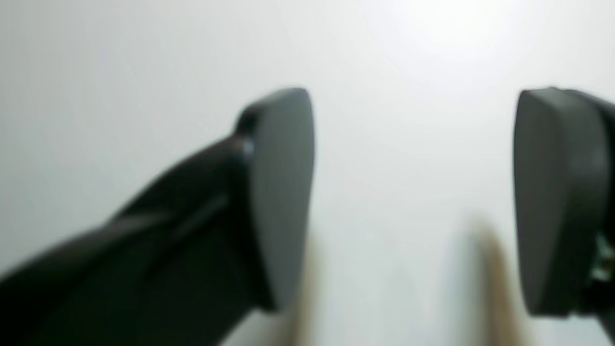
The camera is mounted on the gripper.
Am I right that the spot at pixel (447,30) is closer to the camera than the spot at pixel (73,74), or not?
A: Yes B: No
A
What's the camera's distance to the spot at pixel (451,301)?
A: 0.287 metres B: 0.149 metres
B
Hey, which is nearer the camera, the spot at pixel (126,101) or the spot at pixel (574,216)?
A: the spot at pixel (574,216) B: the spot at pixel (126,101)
A
